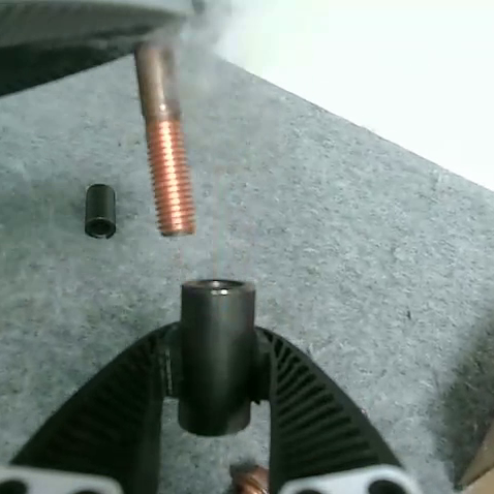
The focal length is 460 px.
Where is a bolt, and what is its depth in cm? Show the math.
Pixel: (165, 154)
Opposite edges: (152, 44), (179, 235)
Apparent span = sqrt((179 - 152)**2 + (235 - 44)**2) = 193 px
Actual span ~ 4.6 cm
Depth = focal length * actual span / apparent span = 460 * 4.6 / 193 = 11.0 cm
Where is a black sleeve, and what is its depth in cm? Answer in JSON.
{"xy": [218, 345], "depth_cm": 11.6}
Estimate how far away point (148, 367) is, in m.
0.108
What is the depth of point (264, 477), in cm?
18.4
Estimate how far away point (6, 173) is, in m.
0.304
